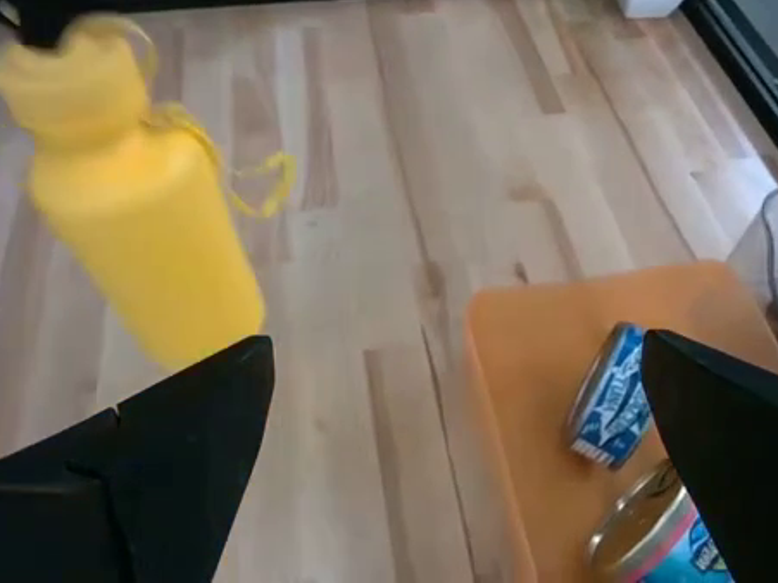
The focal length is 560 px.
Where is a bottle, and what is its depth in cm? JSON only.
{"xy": [137, 221], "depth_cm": 22.4}
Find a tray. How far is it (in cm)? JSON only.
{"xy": [533, 376], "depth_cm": 38.4}
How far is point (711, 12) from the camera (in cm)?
59.5
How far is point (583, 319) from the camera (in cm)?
39.6
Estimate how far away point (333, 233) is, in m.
0.441
